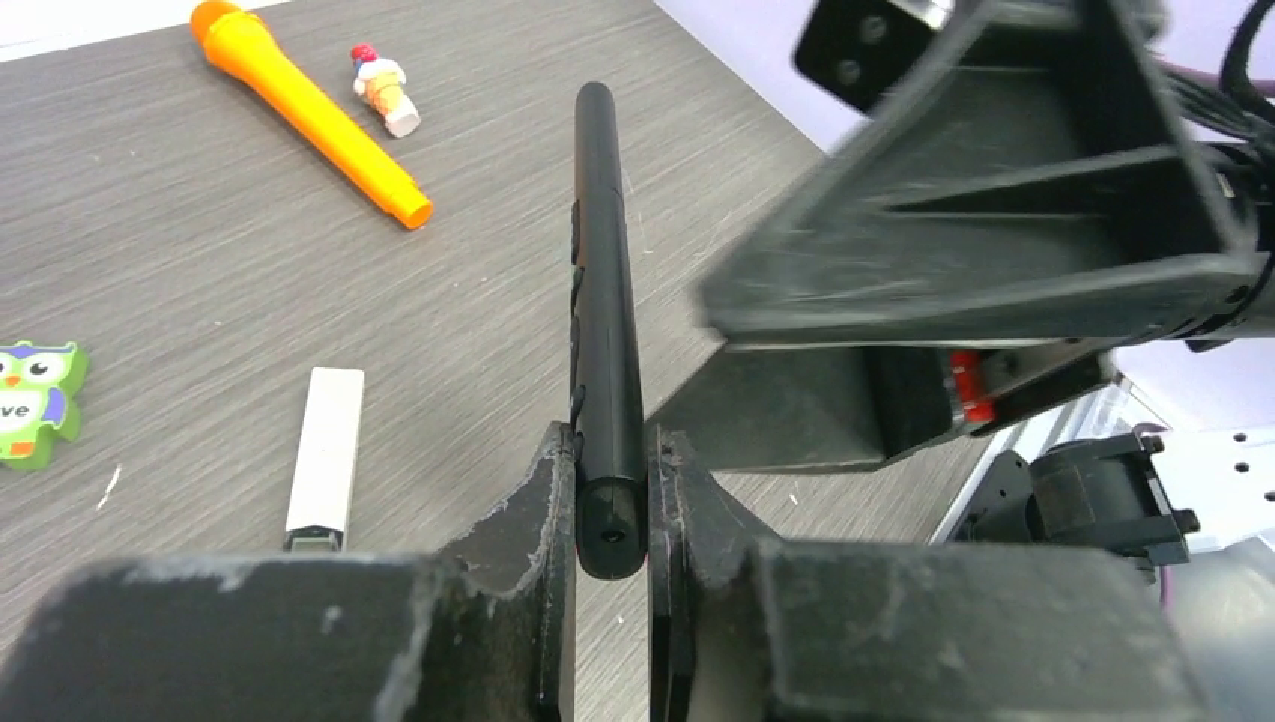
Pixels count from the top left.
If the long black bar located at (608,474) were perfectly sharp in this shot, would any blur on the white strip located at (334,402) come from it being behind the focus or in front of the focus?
Behind the focus
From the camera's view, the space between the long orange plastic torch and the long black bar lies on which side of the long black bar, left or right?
Left
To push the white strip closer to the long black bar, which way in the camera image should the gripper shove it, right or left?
Right
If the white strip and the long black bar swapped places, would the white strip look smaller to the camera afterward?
No
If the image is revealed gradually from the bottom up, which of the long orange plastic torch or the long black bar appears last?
The long orange plastic torch
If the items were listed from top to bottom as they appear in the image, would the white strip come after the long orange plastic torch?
Yes
